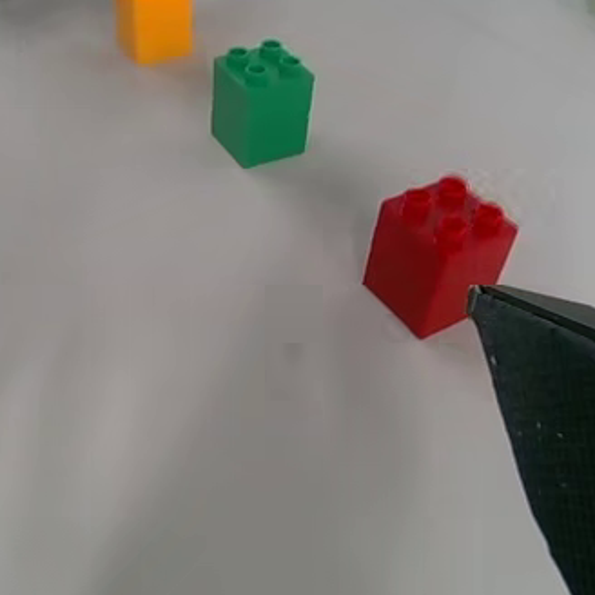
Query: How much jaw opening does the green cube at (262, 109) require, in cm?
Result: 4.3
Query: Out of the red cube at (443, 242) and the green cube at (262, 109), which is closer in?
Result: red cube
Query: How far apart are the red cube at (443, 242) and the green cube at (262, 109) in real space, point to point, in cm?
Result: 10.4
